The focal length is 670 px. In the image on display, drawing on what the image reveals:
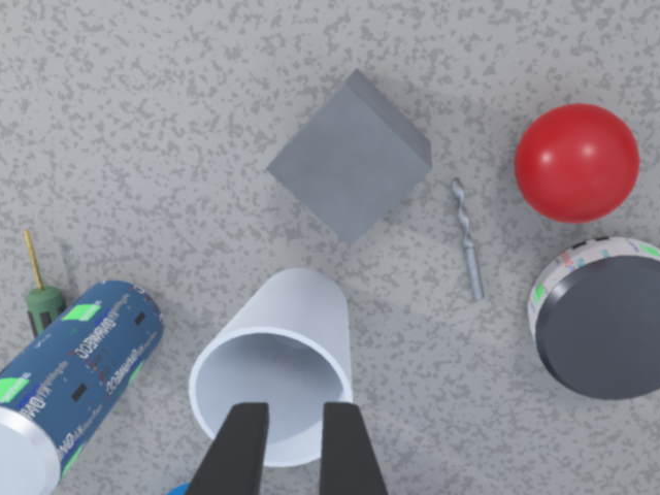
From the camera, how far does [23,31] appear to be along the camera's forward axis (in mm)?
354

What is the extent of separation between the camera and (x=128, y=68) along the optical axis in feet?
1.16

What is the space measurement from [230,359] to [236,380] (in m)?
0.01

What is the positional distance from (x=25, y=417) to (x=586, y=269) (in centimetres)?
26.6

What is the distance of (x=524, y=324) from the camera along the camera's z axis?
38.0cm

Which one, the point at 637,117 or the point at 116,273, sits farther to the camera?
the point at 116,273

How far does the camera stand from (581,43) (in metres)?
0.32

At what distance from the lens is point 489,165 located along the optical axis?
349 mm

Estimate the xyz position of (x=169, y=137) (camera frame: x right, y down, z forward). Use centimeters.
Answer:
(-8.7, -6.0, 36.5)

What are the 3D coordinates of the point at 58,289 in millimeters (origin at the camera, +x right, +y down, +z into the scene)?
(-163, 25, 405)

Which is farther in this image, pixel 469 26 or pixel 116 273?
pixel 116 273

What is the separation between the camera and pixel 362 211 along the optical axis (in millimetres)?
310

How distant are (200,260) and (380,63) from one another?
6.00 inches

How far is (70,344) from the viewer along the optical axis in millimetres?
331

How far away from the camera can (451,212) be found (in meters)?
0.36

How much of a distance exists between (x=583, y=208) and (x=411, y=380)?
0.520 ft

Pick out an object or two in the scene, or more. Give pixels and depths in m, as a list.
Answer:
- cup [279, 363]: 0.386 m
- can [53, 394]: 0.301 m
- ball [576, 163]: 0.288 m
- block [353, 159]: 0.301 m
